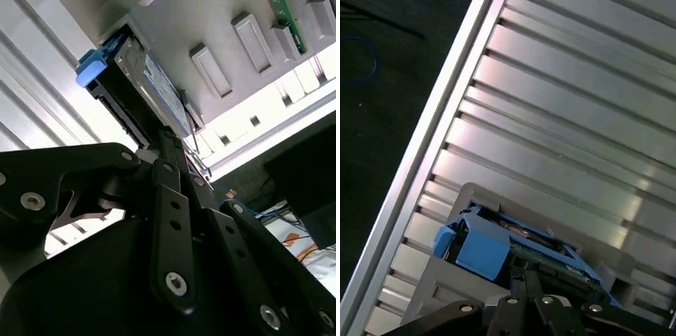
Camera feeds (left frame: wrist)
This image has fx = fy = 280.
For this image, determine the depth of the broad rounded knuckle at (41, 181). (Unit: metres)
0.079 m
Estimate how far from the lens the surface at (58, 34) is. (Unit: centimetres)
26.5 cm
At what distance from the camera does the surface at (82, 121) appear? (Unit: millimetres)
314 mm
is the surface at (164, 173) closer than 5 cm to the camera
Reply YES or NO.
NO
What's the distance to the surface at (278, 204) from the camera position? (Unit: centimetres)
113.7 cm
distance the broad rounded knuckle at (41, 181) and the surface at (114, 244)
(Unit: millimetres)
29 mm
